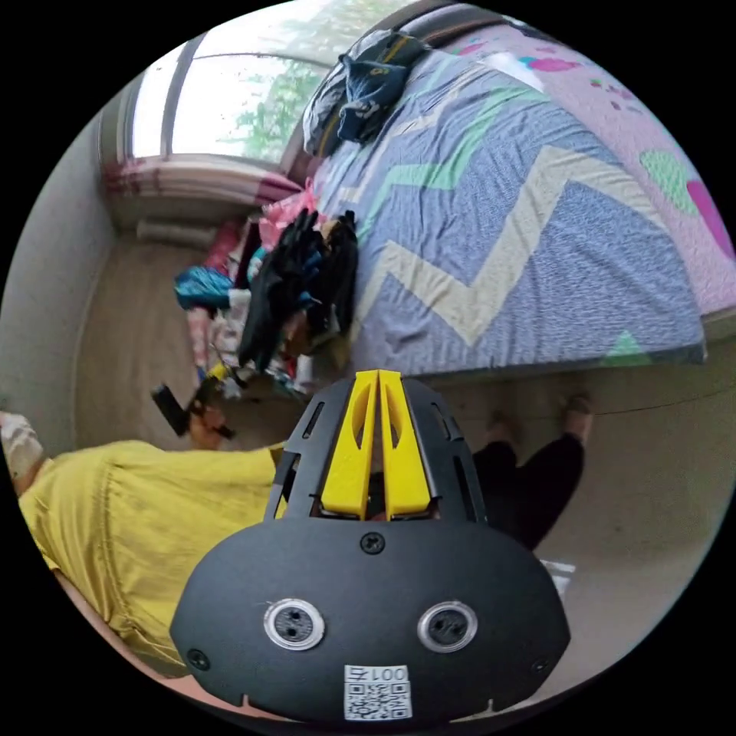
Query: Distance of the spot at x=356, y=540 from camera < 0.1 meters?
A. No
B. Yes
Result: B
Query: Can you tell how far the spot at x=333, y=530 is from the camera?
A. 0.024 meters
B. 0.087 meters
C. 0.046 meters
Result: C
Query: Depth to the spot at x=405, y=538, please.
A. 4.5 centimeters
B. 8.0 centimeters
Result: A
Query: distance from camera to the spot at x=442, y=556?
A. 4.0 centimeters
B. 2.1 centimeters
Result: A
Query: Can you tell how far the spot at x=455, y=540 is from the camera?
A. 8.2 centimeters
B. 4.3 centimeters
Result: B
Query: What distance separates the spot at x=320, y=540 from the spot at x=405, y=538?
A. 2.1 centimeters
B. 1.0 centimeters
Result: A
